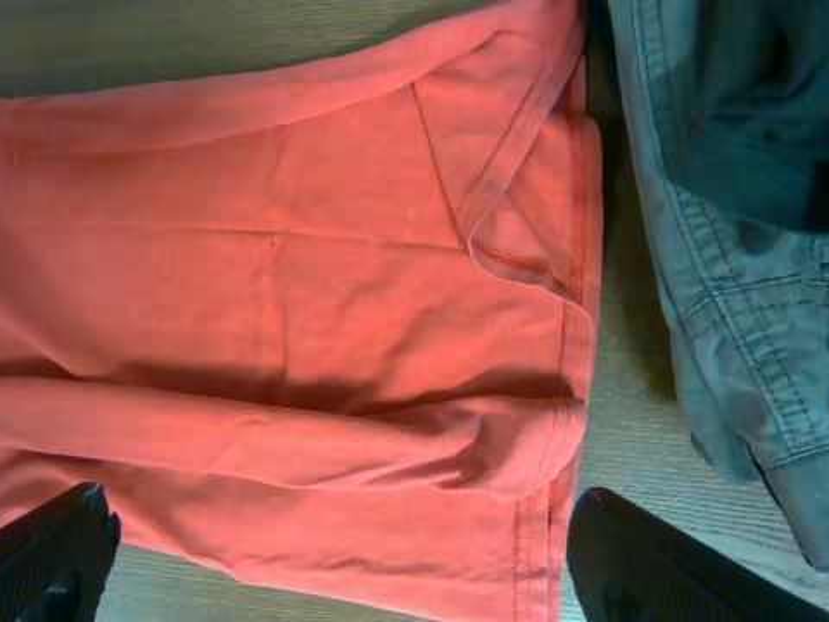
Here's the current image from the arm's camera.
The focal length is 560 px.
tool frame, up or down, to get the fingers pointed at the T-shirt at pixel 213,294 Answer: down
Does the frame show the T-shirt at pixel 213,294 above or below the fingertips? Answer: above
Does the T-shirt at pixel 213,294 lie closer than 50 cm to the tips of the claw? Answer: yes
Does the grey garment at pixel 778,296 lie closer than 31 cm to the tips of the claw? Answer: yes
